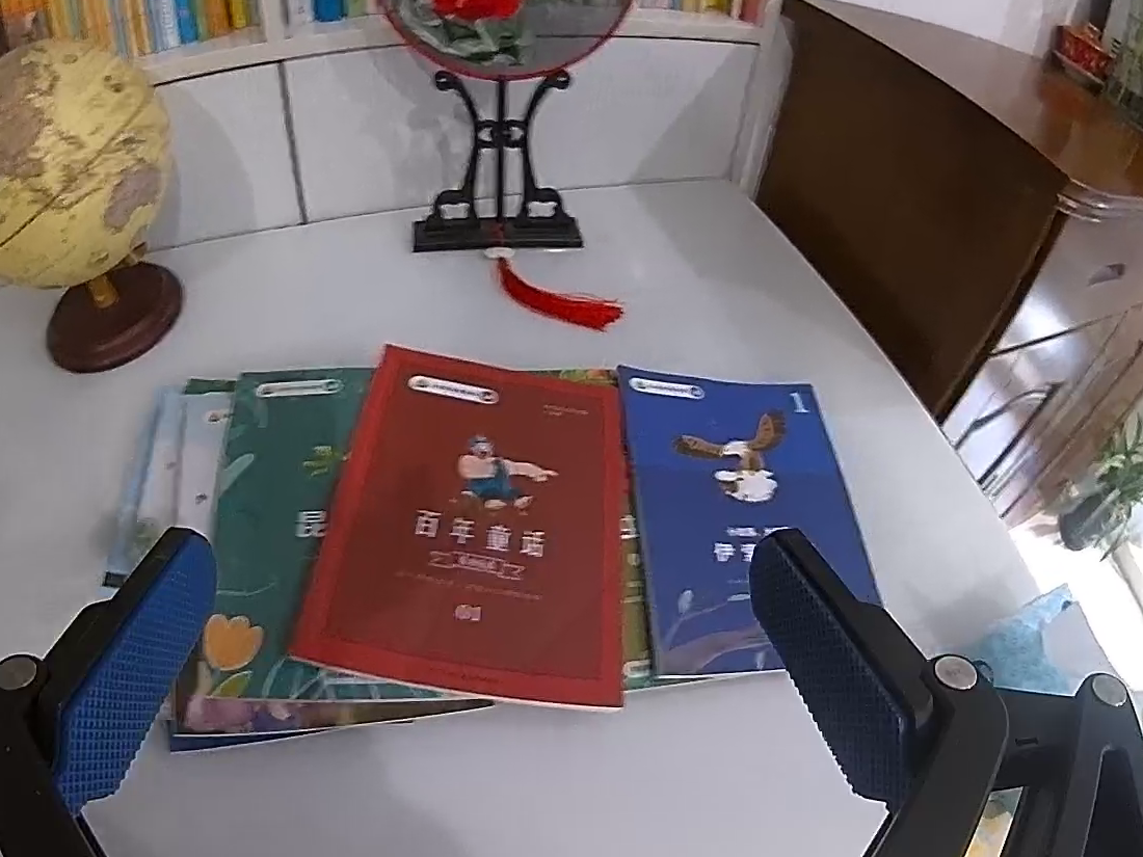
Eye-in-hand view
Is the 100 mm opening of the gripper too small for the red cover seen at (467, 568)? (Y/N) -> Y
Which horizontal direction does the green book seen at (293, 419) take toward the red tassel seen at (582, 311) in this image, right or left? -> right
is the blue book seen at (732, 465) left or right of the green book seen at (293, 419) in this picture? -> right
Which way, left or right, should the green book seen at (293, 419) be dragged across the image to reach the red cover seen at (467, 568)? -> right
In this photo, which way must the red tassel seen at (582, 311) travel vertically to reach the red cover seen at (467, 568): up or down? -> down
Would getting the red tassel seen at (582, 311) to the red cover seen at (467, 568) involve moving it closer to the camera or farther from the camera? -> closer
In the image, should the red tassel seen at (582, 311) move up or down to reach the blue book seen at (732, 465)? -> down
